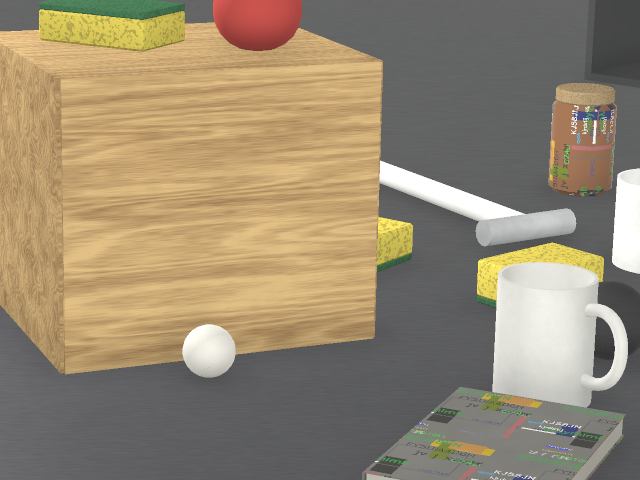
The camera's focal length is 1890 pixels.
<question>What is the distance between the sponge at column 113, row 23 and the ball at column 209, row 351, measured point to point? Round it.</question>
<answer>Approximately 30 centimeters.</answer>
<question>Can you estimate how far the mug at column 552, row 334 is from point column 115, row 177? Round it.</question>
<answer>Approximately 37 centimeters.</answer>
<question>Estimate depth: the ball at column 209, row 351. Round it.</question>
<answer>Approximately 151 centimeters.</answer>
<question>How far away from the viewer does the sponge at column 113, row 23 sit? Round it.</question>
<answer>Approximately 160 centimeters.</answer>
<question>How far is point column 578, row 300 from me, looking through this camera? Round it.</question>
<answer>Approximately 144 centimeters.</answer>
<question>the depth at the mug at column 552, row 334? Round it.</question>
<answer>Approximately 145 centimeters.</answer>
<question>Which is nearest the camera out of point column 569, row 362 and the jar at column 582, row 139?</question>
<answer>Point column 569, row 362.</answer>
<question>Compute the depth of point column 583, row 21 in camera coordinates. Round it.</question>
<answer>Approximately 344 centimeters.</answer>
